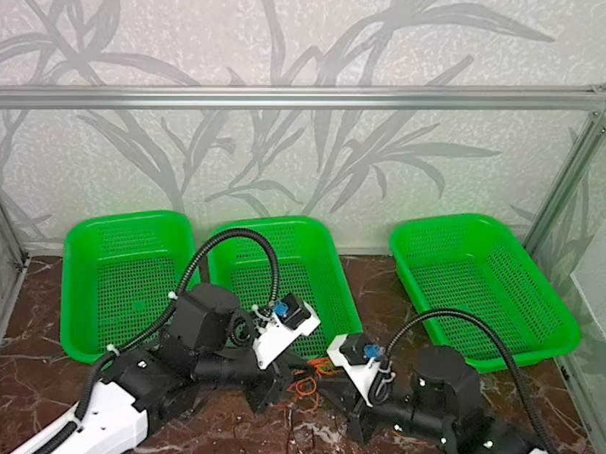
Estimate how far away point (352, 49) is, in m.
0.928
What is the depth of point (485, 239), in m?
1.177
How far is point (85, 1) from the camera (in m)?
0.860
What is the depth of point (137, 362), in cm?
56.3
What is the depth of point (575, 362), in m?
1.106
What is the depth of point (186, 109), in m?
1.009
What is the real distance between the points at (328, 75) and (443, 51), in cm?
20.1
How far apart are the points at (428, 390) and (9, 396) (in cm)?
77.4
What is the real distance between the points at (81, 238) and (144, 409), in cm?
75.4
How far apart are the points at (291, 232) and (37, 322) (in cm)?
57.2
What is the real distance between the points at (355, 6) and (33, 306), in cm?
85.1
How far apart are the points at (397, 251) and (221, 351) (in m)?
0.620
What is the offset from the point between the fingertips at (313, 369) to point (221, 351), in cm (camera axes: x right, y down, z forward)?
-11.8, -3.4, -10.4
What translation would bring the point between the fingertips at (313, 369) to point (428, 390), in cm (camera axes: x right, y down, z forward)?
11.4, 0.8, -12.3
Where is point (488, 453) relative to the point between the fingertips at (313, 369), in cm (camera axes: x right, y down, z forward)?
17.0, 7.1, -15.0
